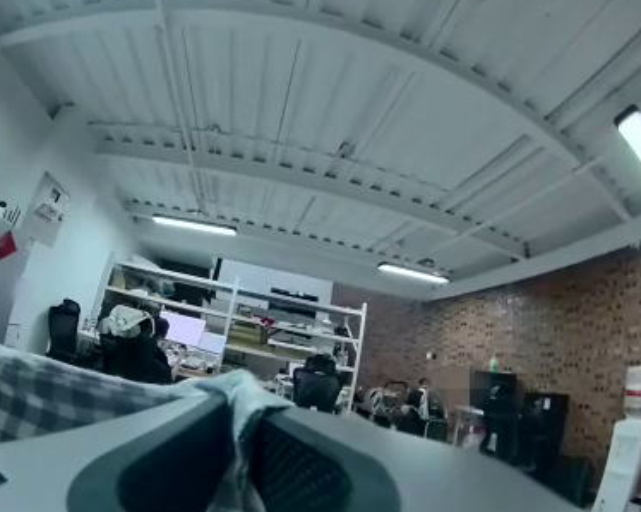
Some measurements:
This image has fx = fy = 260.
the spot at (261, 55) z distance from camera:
1.45m
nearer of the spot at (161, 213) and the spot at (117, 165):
The spot at (117, 165)
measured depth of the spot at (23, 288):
1.19m
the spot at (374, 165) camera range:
2.43m
